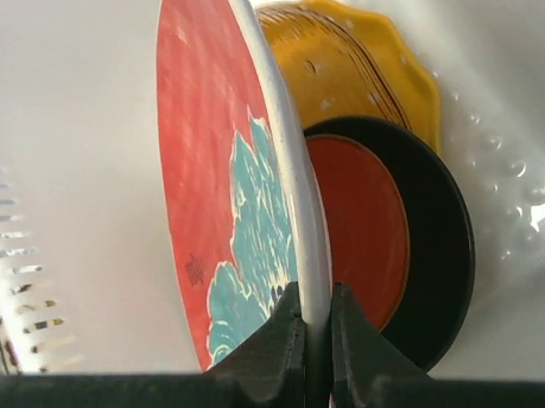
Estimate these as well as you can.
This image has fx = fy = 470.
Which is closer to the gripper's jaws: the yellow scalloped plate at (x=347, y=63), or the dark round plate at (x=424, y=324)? The dark round plate is the nearer one.
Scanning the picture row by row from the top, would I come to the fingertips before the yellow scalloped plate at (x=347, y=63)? No.
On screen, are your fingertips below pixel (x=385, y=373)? No.
